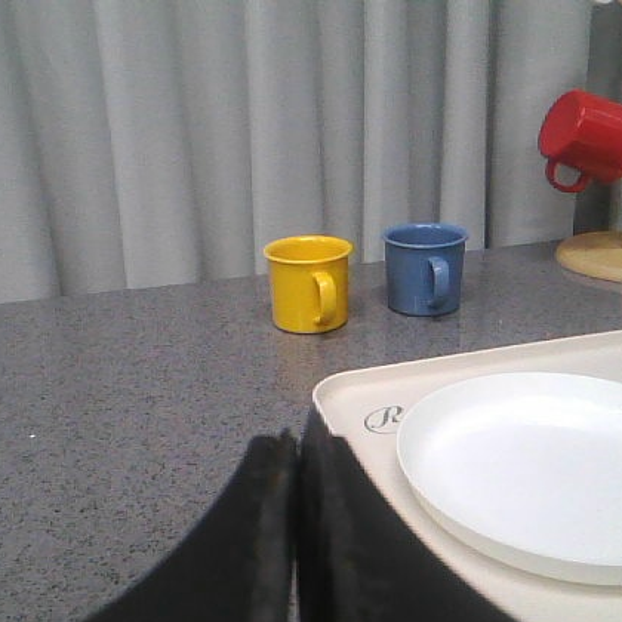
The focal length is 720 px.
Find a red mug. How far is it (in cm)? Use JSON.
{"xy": [591, 134], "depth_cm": 68.1}
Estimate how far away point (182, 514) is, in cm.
39.9
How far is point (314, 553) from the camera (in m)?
0.096
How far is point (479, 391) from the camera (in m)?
0.484
